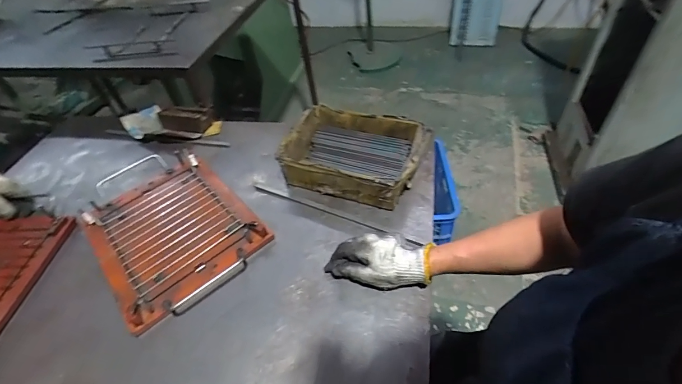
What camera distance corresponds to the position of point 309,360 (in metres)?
0.472

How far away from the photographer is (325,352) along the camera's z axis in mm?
478

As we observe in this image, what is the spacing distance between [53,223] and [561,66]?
266.0 centimetres

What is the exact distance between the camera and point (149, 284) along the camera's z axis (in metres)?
0.557

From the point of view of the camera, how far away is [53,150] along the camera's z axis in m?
0.884

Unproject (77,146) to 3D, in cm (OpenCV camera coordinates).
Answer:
(-66.0, -11.3, 88.0)

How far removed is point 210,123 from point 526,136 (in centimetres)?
150.0

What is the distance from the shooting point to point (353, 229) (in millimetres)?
608

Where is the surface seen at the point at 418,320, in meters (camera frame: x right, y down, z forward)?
(0.109, 0.181, 0.497)

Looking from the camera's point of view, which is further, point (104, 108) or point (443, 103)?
point (104, 108)

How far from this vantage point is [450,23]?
7.737 ft

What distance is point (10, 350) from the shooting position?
1.689ft

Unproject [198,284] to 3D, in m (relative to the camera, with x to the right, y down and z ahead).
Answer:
(-0.223, 0.145, 0.551)

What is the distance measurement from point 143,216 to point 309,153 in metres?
0.342

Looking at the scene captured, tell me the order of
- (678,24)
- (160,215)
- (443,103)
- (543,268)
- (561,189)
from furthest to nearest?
(443,103) > (561,189) > (678,24) > (160,215) > (543,268)

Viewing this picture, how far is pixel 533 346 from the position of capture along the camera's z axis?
0.271 meters

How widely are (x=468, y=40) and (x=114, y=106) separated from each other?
227.5 centimetres

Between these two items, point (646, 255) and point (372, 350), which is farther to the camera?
point (372, 350)

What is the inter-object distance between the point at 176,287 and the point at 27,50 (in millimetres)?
961

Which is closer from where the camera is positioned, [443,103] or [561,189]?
[561,189]

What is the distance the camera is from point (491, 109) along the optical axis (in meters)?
1.915

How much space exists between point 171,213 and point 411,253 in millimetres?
455

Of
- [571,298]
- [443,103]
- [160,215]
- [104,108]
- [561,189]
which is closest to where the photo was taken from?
[571,298]
